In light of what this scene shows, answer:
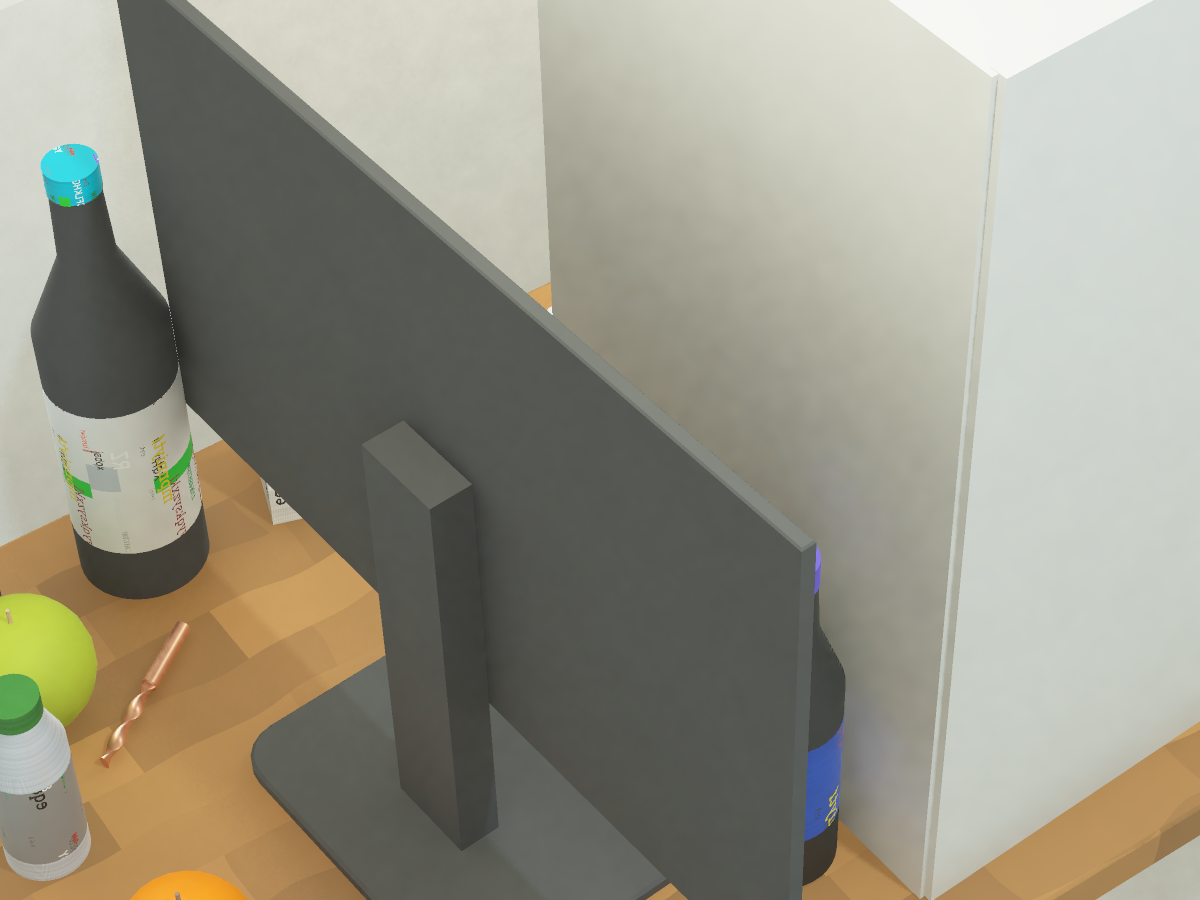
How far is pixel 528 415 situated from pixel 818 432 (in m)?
0.174

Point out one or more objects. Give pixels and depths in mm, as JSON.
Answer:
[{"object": "monitor", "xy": [479, 528], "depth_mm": 1495}]

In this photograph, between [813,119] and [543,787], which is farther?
[543,787]

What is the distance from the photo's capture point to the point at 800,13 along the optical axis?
133.2 cm

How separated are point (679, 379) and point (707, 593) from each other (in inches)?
11.06

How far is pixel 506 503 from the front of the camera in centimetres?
145.4

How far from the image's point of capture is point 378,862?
5.425ft

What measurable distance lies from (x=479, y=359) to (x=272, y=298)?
0.668 feet

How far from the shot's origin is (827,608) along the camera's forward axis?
1.573 m

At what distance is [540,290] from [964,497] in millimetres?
603

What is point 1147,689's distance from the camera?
1.652 m

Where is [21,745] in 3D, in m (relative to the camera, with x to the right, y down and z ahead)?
(-0.296, 0.151, 1.590)

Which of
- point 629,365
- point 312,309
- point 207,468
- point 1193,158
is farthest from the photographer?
point 207,468

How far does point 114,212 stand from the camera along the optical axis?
77.64 inches

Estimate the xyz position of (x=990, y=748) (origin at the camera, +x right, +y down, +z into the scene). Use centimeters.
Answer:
(19.8, 15.1, 157.7)

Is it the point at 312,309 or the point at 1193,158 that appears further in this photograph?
the point at 312,309

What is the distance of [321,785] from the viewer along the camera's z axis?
169.0cm

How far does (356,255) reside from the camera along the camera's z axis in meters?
1.456
